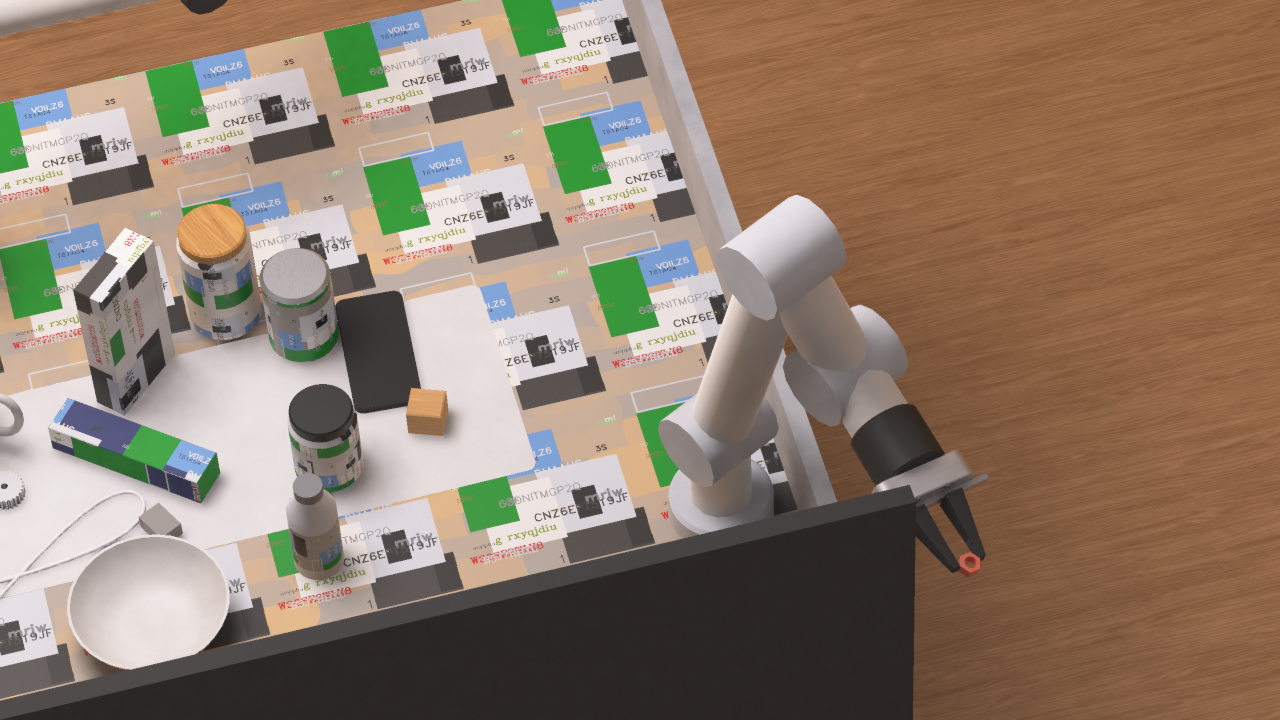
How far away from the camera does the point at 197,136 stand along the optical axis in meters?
5.337

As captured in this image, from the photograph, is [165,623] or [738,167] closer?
[165,623]

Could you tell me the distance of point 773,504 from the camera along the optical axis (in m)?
4.986

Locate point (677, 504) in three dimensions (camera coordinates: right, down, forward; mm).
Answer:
(38, 148, 4976)

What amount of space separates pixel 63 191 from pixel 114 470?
38.6 centimetres

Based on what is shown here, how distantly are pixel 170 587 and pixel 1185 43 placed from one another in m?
1.869

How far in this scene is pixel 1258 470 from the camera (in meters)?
5.864

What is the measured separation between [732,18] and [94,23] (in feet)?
2.739

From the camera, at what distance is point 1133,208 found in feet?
20.048

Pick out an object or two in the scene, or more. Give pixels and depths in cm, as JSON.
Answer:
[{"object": "jar", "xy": [325, 436], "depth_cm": 496.3}, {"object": "phone", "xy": [377, 351], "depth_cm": 514.1}]

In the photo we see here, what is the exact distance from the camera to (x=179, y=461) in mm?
5028

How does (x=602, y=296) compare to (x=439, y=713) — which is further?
(x=602, y=296)

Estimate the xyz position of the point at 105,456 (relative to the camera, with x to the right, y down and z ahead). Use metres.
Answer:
(-0.556, 0.100, 5.053)

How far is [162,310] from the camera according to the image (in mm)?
5088

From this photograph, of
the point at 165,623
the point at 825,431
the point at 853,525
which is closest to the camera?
the point at 853,525

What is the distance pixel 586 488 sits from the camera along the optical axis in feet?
16.519

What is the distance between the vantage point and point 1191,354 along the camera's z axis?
5.971 m

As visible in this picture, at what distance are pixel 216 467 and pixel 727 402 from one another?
0.599 metres
